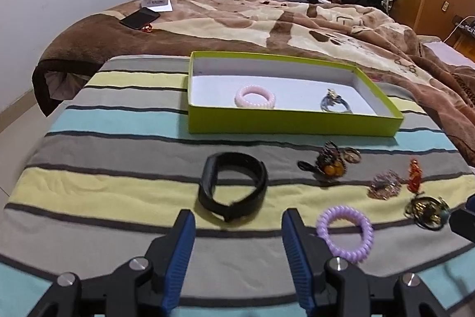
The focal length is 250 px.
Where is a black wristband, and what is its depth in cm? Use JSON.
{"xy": [251, 165], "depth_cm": 22.4}
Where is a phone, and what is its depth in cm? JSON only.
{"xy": [143, 17], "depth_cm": 73.1}
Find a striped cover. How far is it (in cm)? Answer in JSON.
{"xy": [118, 163], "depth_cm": 21.2}
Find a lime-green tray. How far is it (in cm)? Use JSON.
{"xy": [205, 119], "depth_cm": 24.7}
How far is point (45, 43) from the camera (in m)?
1.048
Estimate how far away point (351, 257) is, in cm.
16.2
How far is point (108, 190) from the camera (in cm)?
18.8
